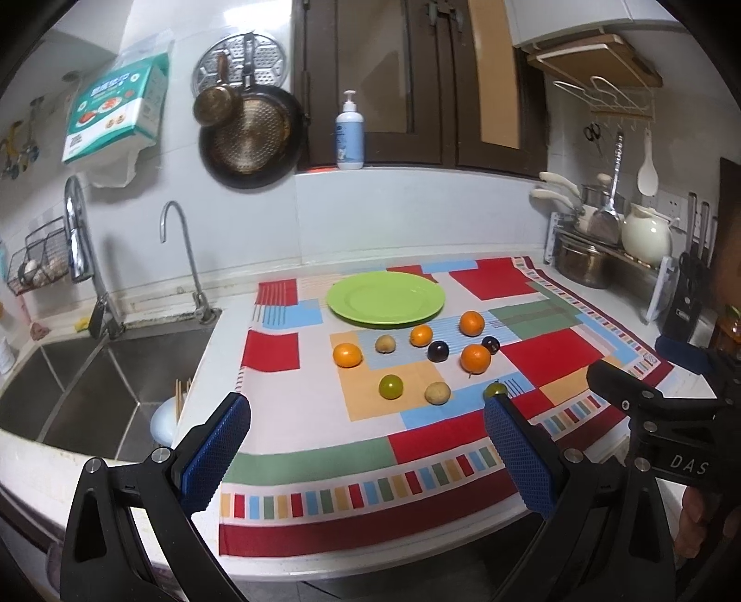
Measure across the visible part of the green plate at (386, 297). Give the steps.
Real size: about 22.0 cm
Opposite edges: (325, 296), (445, 301)
Size in the image = sqrt((445 - 325)^2 + (301 - 296)^2) = 120 px
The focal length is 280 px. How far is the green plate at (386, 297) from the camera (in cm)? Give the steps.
Depth = focal length * real size / size in the image = 280 * 22.0 / 120 = 51.3 cm
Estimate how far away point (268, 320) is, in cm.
48.0
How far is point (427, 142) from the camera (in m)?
0.608
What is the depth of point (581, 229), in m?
0.592
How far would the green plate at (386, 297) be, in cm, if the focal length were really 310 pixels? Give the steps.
Depth = focal length * real size / size in the image = 310 * 22.0 / 120 = 56.8 cm
